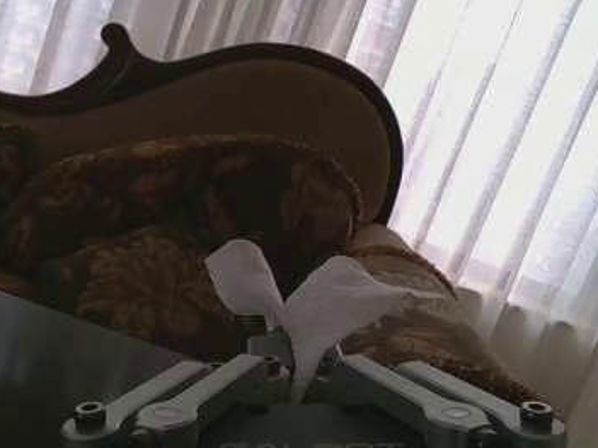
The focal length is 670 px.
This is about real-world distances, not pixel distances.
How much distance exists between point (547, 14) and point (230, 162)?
1.40 meters

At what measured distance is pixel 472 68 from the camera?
7.410 ft

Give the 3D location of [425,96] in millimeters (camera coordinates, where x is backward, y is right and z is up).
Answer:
(-2270, 426, 436)

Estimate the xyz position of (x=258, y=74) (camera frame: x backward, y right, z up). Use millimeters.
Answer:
(-1585, -100, 362)

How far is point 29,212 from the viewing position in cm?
136.3

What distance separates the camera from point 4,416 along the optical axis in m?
0.35

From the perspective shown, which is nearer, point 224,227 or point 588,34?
point 224,227

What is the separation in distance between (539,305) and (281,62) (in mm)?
1461

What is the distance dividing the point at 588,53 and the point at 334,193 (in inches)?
51.96

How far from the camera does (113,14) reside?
2111 millimetres

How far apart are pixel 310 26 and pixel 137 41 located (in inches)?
22.76

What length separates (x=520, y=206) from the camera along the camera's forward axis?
7.849 feet

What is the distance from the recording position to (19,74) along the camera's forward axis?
213.4 centimetres

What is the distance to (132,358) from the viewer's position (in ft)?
1.49

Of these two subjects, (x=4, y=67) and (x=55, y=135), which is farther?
(x=4, y=67)

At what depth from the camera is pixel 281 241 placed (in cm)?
140.6

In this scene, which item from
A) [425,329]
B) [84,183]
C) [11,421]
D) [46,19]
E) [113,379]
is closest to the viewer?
[11,421]

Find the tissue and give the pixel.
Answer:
(305,290)
